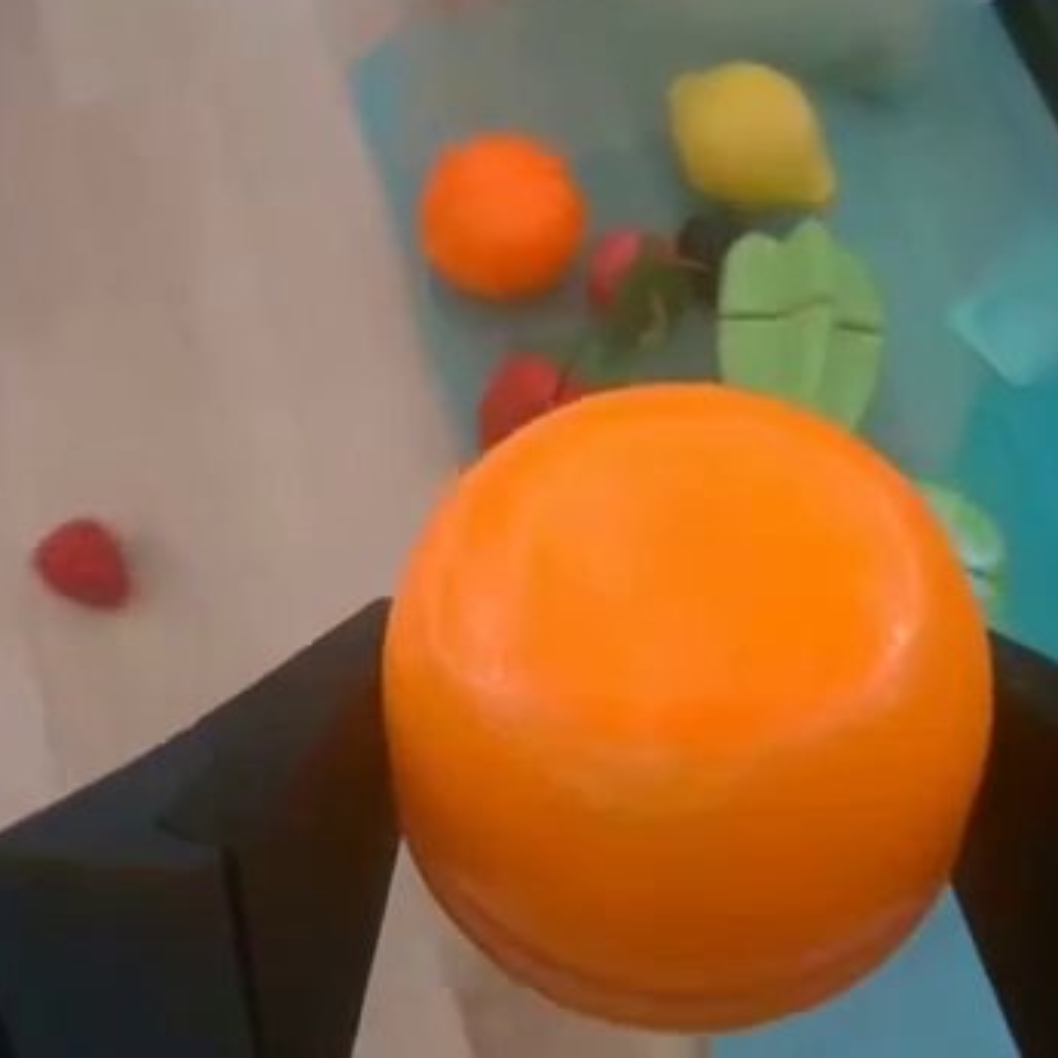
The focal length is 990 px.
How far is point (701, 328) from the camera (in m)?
0.32
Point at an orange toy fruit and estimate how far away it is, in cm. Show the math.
Location: (689, 652)
Opposite edges: (386, 707), (989, 707)
Size in the image = 989 - 386 = 603 px
Real size ≈ 5.0 cm
Depth = focal length * real size / size in the image = 990 * 5.0 / 603 = 8.2 cm
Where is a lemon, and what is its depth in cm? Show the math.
Location: (744, 111)
Opposite edges: (731, 66), (765, 206)
Size in the image = sqrt((765 - 731)^2 + (206 - 66)^2) = 144 px
Real size ≈ 4.5 cm
Depth = focal length * real size / size in the image = 990 * 4.5 / 144 = 30.9 cm
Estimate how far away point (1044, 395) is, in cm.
32.3
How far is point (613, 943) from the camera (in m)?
0.08
